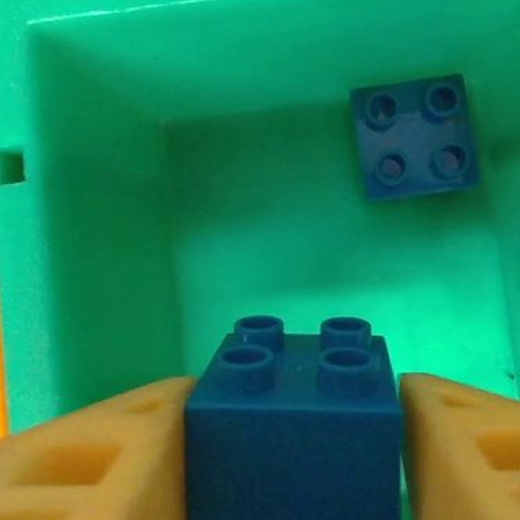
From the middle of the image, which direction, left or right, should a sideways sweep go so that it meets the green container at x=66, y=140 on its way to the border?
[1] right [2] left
2
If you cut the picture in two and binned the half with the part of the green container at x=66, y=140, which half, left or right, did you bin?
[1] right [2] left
2
